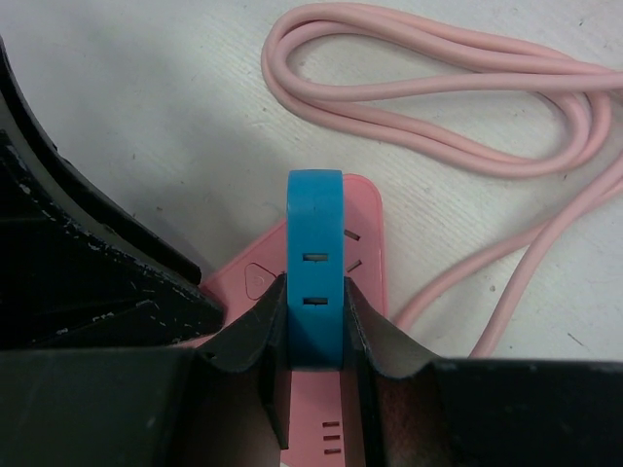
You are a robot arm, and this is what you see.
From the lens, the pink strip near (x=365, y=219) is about 16.0 centimeters away.
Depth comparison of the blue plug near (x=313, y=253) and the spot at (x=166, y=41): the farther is the spot at (x=166, y=41).
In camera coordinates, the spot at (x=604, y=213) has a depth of 18.7 centimeters.
